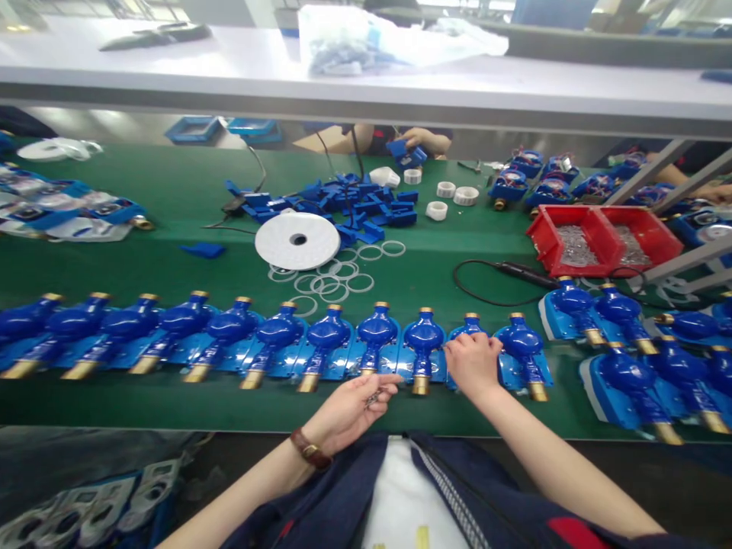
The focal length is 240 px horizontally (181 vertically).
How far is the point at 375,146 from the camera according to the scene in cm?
104.9

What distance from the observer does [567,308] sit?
0.442 m

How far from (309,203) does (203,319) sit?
19.36 inches

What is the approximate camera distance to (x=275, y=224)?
2.256 feet

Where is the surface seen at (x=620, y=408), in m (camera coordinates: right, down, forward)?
(0.430, 0.307, 0.329)

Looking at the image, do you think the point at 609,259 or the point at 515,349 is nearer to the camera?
the point at 515,349

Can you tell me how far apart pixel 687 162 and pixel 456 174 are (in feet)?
2.994

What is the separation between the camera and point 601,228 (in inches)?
20.79

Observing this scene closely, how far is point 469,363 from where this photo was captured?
12.79 inches

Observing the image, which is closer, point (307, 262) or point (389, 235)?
point (307, 262)

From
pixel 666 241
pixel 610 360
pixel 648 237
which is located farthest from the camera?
pixel 648 237

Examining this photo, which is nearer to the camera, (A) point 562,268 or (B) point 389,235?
(A) point 562,268

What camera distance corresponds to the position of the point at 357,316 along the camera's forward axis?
57.1 cm

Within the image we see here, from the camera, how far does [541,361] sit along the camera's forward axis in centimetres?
38.6

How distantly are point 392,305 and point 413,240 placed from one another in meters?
0.286

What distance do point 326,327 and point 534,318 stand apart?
46.9 cm

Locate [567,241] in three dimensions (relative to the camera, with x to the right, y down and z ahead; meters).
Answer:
(0.568, -0.127, 0.588)

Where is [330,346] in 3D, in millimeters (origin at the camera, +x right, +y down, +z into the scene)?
(-62, 177, 472)

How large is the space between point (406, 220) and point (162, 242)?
0.666 meters

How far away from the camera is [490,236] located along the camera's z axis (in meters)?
0.697

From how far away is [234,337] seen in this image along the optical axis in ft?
1.680

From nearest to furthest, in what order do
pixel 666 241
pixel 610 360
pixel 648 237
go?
1. pixel 610 360
2. pixel 666 241
3. pixel 648 237

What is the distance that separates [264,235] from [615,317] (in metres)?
0.858
